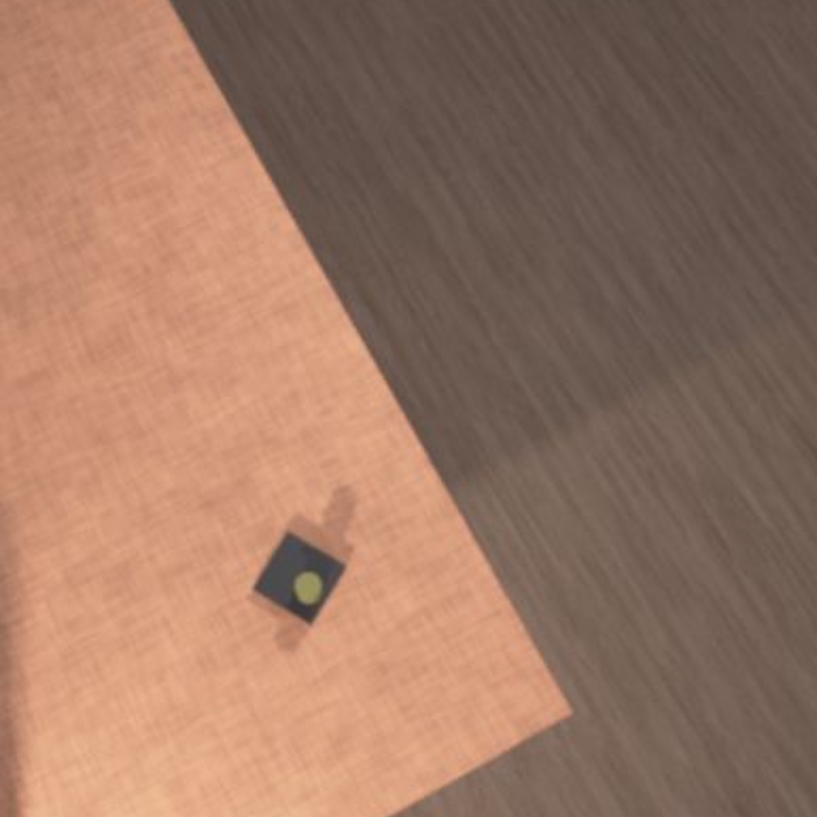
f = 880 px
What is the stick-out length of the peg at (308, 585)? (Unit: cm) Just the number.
5
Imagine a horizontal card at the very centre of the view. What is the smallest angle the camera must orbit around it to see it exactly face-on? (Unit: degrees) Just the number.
19
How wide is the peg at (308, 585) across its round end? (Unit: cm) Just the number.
3
